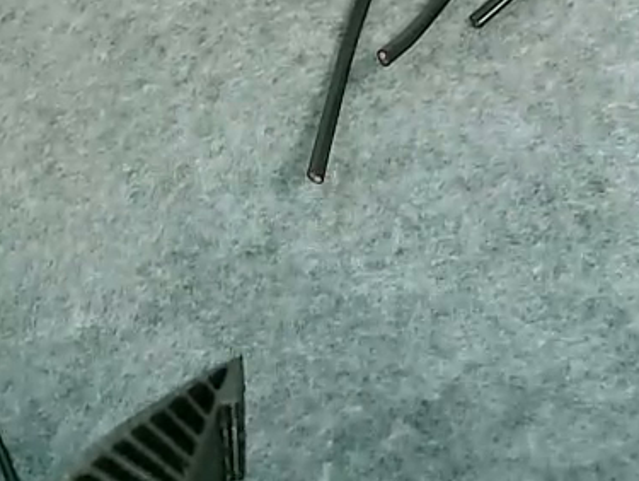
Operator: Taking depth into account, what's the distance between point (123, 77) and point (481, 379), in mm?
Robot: 163 mm
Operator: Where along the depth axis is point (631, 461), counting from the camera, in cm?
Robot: 18.3 cm
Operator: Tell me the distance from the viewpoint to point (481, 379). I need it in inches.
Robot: 7.8 in
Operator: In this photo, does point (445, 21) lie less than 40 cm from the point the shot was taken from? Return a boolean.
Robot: True
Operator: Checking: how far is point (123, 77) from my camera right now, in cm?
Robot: 27.3 cm
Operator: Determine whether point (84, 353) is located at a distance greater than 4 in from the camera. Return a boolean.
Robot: True
